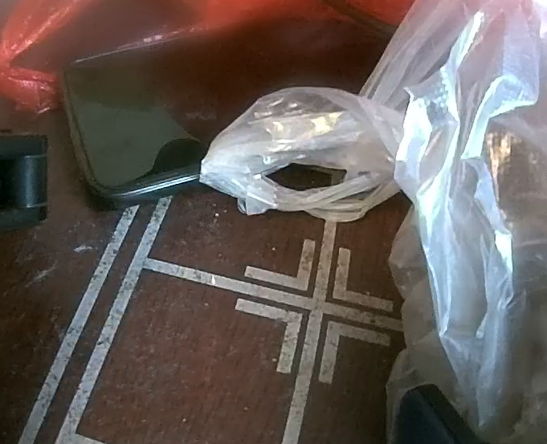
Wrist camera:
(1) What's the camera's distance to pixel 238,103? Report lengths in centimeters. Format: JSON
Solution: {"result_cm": 17.7}
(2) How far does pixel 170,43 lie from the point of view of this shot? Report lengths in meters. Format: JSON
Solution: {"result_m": 0.200}
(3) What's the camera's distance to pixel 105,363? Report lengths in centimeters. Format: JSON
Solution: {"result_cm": 11.3}
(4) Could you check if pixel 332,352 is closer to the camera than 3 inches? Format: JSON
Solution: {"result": false}
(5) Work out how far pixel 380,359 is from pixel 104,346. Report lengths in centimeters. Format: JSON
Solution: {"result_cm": 7.2}
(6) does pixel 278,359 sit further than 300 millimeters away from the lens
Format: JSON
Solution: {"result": false}
